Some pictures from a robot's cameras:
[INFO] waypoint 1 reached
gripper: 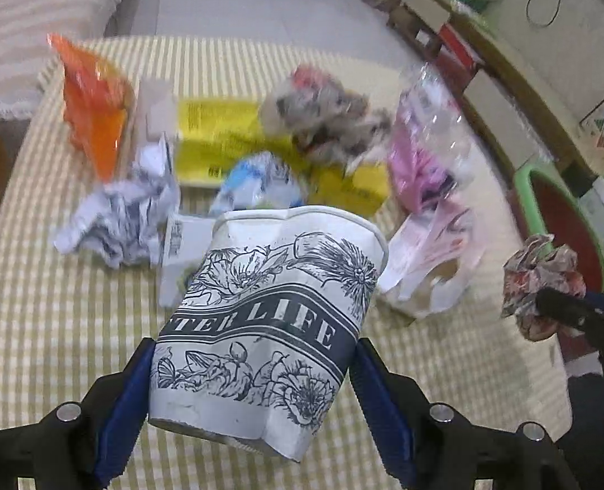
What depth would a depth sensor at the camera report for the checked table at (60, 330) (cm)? About 17.1 centimetres
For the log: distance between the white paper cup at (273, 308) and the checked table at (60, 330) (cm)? About 16.5 centimetres
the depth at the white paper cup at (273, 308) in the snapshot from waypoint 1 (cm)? About 9.4 centimetres
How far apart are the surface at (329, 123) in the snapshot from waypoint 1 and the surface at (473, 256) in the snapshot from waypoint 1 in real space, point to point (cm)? About 16.1 centimetres
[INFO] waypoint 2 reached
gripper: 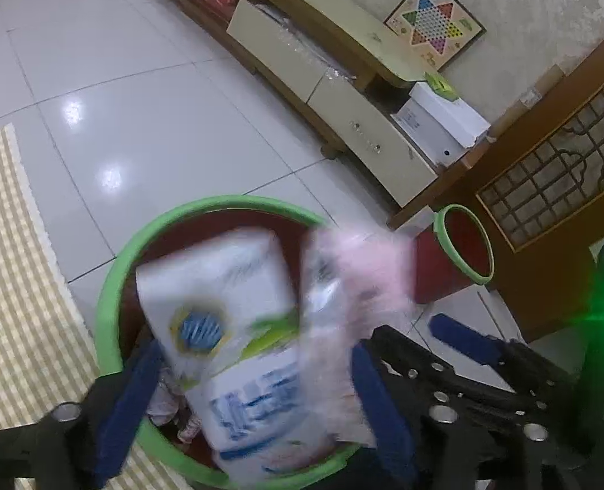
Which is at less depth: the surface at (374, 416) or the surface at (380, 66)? The surface at (374, 416)
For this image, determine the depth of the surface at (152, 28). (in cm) About 112.6 centimetres
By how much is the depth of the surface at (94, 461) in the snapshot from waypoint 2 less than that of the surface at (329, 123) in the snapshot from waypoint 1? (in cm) 17.0 centimetres
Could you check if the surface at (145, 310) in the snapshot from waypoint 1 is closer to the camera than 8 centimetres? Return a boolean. False
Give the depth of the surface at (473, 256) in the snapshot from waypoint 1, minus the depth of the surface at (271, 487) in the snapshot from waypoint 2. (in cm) 7.6 centimetres
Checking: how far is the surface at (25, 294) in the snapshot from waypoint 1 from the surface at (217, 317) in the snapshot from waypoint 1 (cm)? About 17.5 centimetres
